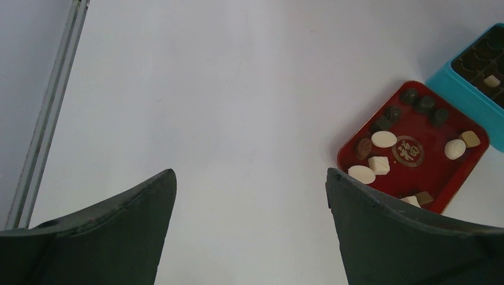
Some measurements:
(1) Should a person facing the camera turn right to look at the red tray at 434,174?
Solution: no
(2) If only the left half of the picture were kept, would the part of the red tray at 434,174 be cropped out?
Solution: yes
